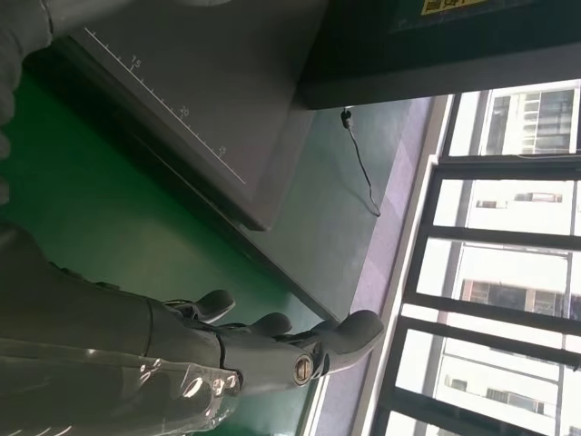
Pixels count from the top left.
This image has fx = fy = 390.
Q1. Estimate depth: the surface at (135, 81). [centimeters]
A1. It's roughly 27.2 cm from the lens.

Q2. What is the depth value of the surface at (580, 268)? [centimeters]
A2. I'd say 294.8 cm.

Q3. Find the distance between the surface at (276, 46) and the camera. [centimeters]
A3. Somewhere near 39.9 cm.

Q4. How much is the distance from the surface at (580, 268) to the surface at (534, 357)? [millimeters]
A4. I get 752 mm.

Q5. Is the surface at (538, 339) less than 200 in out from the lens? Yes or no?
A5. yes

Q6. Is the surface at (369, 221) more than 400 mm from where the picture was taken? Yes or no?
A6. yes

